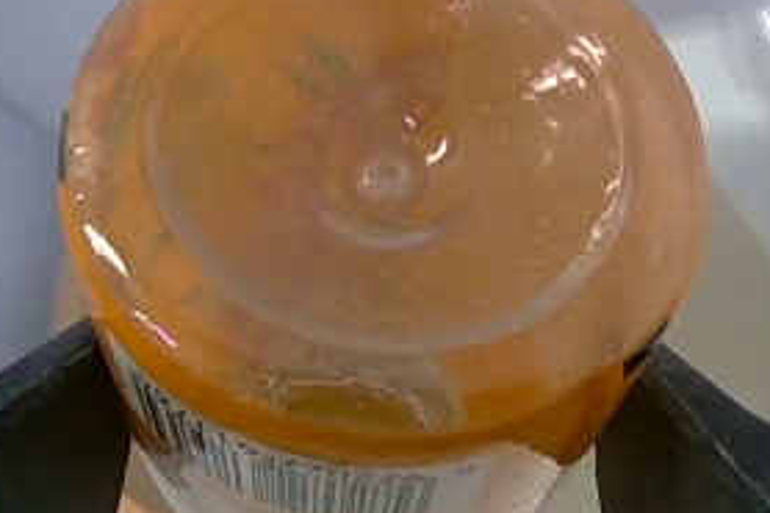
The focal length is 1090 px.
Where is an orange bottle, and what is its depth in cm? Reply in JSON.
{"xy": [383, 181], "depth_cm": 10.7}
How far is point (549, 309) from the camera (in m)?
0.100
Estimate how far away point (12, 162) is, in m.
0.899
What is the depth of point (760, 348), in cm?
50.7
